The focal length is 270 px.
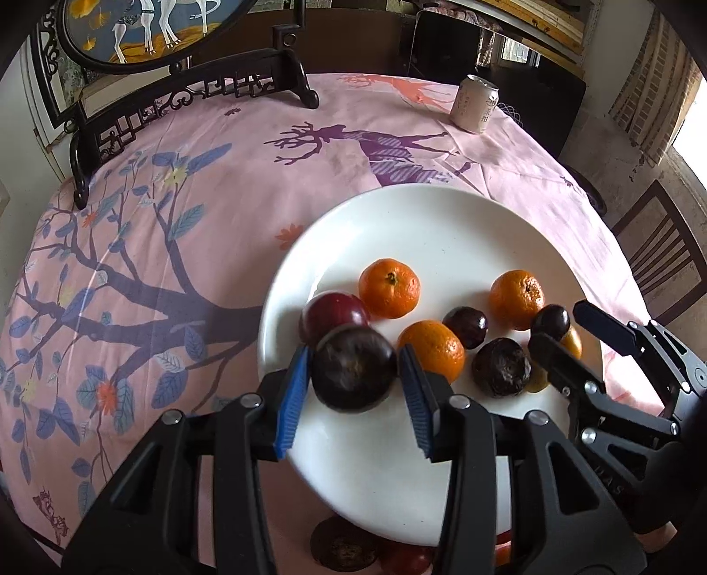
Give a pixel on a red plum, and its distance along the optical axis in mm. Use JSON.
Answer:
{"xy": [334, 312], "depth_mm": 138}

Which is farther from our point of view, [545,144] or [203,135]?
[545,144]

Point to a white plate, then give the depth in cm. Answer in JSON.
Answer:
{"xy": [442, 230], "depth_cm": 21.5}

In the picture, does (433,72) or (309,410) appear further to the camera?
(433,72)

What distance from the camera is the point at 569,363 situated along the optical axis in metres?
0.10

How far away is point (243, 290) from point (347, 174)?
0.484 ft

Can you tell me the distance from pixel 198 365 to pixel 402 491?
148mm

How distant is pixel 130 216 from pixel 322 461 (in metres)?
0.29

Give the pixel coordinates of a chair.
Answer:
[663,257]

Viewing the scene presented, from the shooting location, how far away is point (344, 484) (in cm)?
10.8

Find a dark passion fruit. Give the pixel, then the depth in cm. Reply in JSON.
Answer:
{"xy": [354, 369], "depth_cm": 10.6}

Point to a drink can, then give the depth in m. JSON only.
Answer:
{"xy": [475, 104], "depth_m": 0.317}

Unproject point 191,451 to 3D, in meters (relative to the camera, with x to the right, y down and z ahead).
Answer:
(-0.048, 0.051, 0.058)

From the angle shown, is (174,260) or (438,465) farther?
(174,260)

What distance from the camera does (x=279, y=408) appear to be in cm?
7.5

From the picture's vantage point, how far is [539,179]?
304 mm

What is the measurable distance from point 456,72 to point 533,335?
2.75m

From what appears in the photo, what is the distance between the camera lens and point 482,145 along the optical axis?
33.0 cm

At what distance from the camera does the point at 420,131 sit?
1.068 feet

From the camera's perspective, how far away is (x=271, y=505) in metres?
0.11

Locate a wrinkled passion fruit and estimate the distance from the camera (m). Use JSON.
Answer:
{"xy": [502, 367], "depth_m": 0.144}

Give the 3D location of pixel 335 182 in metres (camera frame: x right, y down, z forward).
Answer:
(-0.017, -0.092, 0.242)

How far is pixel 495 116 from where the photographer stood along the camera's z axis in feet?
1.37
